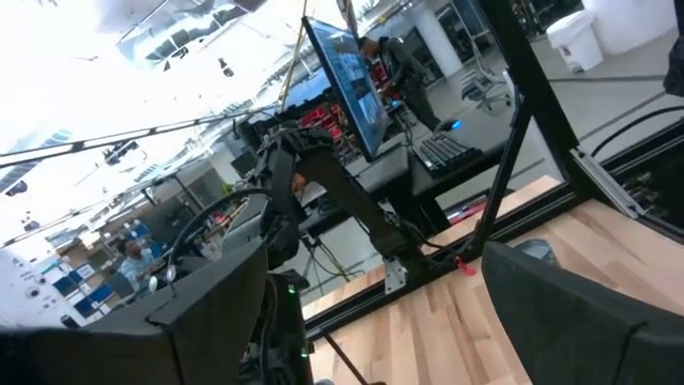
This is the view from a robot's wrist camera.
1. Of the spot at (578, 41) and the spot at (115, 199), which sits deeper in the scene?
spot at (115, 199)
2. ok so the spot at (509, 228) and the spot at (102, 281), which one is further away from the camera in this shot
spot at (102, 281)
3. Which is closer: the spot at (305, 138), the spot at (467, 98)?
spot at (305, 138)
